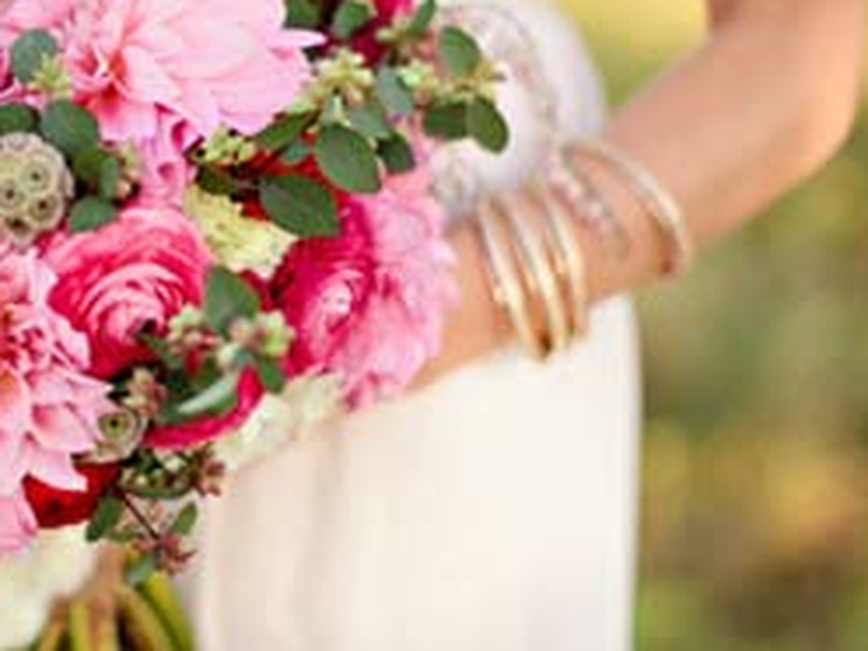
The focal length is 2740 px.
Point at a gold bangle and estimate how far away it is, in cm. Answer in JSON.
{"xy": [537, 274], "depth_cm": 112.6}
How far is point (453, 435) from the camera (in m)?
1.189
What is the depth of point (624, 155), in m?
1.145
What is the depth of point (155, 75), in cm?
94.0
